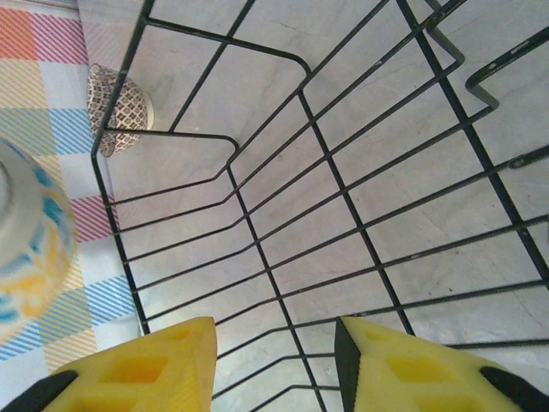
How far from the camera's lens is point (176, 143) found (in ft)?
1.387

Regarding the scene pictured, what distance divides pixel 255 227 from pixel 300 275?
0.223 ft

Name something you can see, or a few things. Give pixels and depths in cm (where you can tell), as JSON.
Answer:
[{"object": "small patterned bowl", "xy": [118, 108]}, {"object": "held bowl", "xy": [30, 244], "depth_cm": 14.9}]

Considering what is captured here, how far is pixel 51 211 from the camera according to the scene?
160mm

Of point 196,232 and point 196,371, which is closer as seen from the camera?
point 196,371

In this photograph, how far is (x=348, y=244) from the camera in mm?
248

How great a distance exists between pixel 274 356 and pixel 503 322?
0.226m

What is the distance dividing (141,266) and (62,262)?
0.469 metres

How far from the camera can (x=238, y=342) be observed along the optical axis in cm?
39.6

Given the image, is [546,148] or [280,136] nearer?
[546,148]

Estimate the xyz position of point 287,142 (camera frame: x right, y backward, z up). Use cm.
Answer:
(1.4, -26.7, 5.1)

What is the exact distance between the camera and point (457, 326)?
197mm

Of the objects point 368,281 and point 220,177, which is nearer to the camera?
point 368,281

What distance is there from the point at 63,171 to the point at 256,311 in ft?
1.696

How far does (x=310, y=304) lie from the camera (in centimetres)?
29.0

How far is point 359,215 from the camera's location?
23.6 cm

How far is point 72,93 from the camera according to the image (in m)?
0.660

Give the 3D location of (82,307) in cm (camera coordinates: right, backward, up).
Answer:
(-37.5, -66.8, -20.1)
